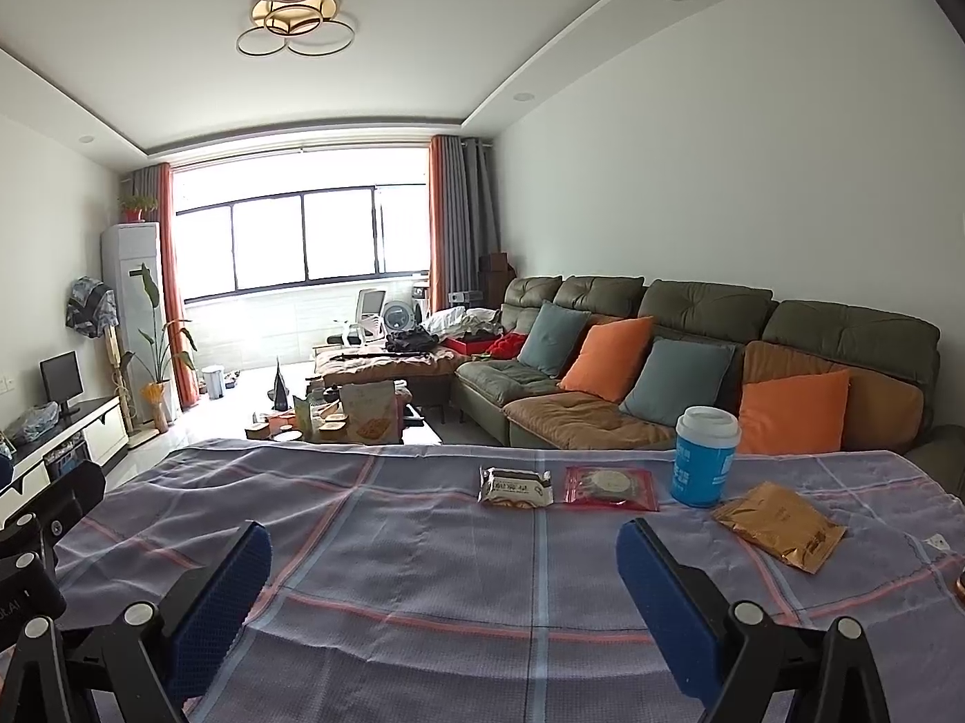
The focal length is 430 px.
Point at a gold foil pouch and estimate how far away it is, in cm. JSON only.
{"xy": [778, 525], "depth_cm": 22.9}
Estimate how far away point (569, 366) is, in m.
2.002
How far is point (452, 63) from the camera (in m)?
2.027
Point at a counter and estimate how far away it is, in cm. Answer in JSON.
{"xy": [447, 618], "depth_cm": 21.2}
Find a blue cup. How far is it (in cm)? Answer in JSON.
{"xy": [705, 457], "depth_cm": 27.9}
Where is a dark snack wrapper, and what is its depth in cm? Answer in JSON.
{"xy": [515, 487], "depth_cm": 33.3}
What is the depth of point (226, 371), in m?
4.040
